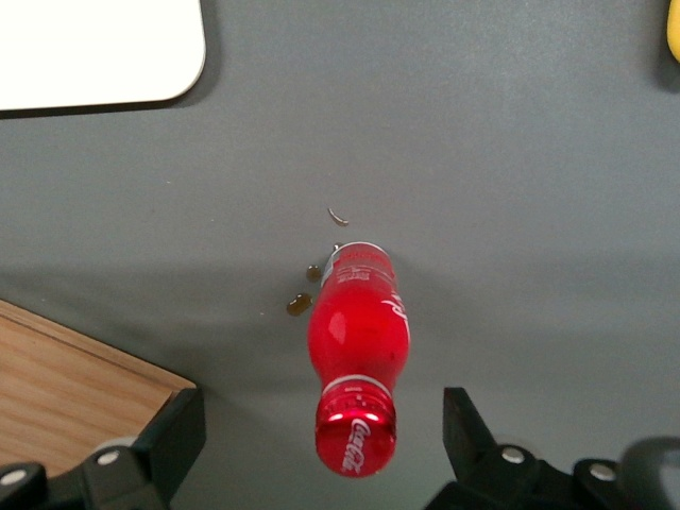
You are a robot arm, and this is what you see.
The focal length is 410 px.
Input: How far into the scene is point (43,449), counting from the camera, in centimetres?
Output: 22.4 centimetres
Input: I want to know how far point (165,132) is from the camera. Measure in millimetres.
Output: 284 millimetres
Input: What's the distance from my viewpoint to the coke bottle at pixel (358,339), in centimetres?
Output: 17.4 centimetres
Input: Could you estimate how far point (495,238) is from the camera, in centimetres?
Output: 30.1 centimetres
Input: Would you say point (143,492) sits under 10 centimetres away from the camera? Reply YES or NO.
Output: YES
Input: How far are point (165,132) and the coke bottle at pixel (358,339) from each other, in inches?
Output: 8.3 inches
